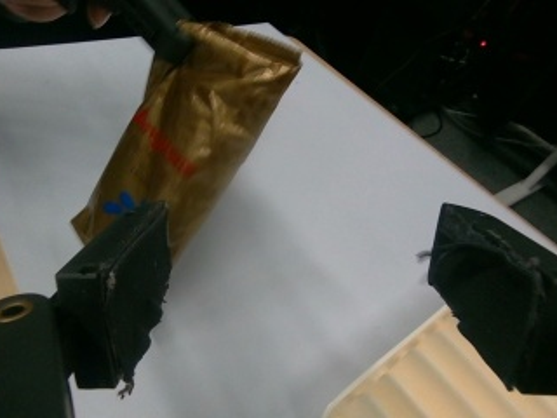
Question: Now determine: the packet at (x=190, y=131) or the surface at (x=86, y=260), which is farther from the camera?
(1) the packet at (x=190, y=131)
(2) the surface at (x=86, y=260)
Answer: 1

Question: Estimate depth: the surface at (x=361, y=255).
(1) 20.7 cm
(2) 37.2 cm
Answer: 2

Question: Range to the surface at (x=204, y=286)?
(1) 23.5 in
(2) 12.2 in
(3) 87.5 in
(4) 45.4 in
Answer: 2

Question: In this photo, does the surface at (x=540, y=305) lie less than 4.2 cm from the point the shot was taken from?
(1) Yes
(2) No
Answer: 2

